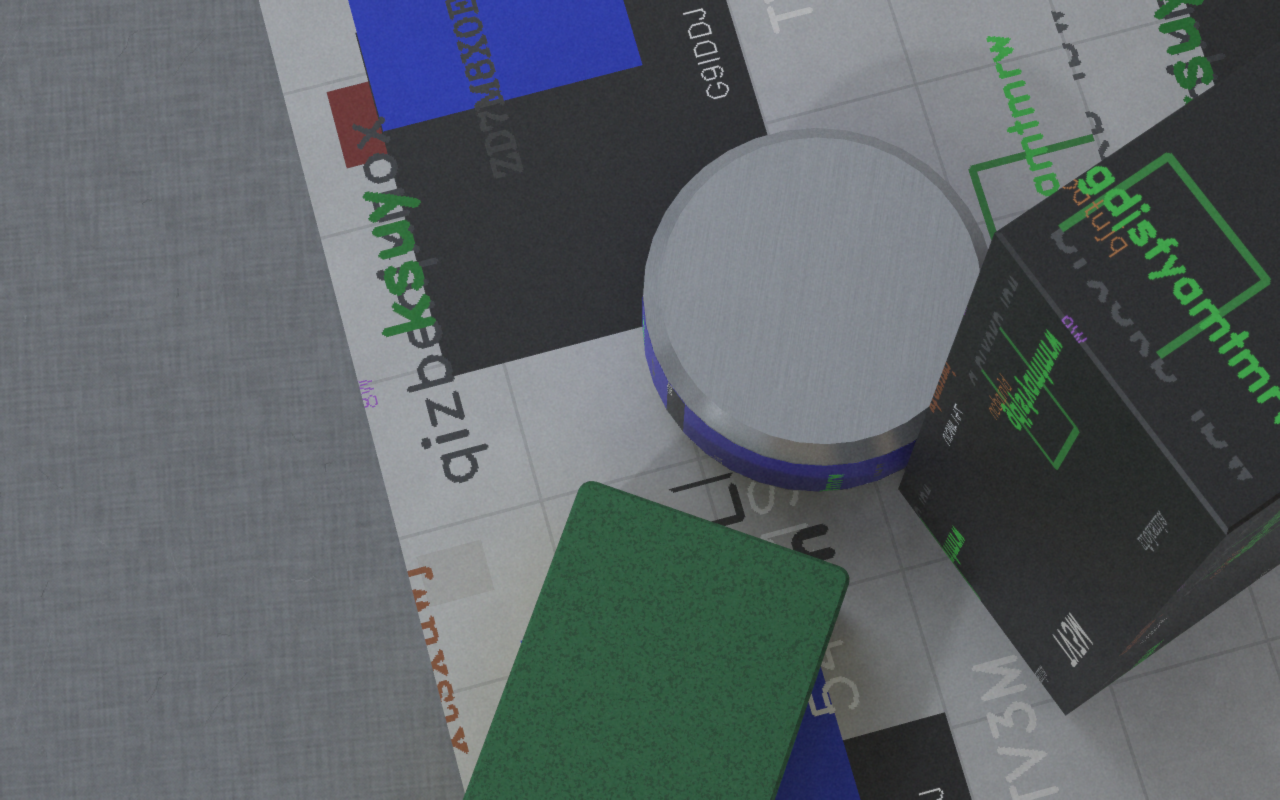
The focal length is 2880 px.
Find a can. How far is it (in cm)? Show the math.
Pixel: (808, 305)
Edge pixels: (735, 471), (861, 134)
Size in the image = √((861 − 735)² + (471 − 134)²) = 360 px
Physical size ≈ 8.7 cm
Depth = focal length × physical size ÷ size in the image = 2880 × 8.7 ÷ 360 = 69.6 cm
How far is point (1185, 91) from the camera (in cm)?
74.0
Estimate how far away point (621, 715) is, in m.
0.66
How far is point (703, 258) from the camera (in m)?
0.69
